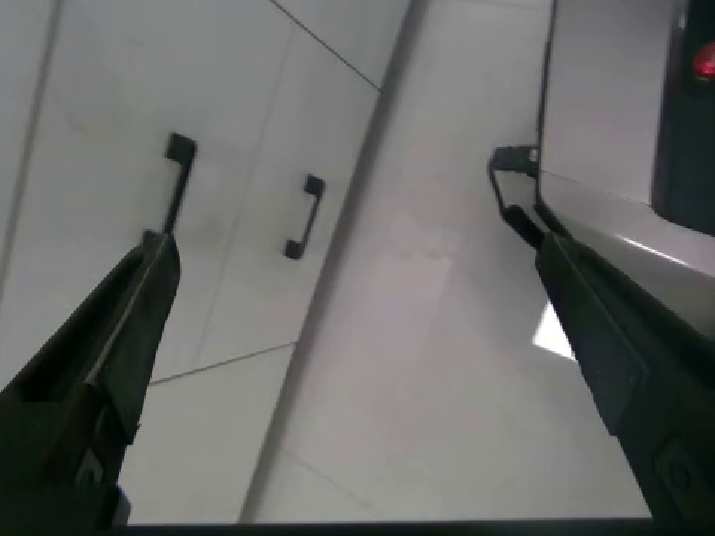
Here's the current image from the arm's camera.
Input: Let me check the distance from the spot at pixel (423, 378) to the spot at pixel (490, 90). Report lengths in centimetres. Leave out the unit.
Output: 43.7
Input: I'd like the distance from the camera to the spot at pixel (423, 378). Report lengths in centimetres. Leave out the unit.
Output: 74.3
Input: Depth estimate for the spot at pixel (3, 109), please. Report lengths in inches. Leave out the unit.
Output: 11.0
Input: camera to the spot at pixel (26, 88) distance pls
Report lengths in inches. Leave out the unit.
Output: 11.3
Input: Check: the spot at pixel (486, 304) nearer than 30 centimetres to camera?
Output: nope
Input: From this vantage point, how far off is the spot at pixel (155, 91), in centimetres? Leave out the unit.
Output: 36.7
